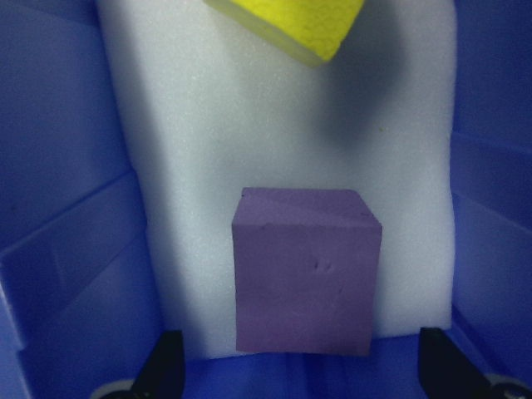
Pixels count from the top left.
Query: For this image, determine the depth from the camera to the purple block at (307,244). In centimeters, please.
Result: Roughly 15.2 centimeters from the viewpoint.
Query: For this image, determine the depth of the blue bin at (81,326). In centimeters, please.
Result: Roughly 14.7 centimeters from the viewpoint.
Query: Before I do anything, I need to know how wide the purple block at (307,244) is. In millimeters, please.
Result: Close to 56 millimeters.
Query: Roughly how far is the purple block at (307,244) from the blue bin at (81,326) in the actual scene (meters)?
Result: ~0.093 meters
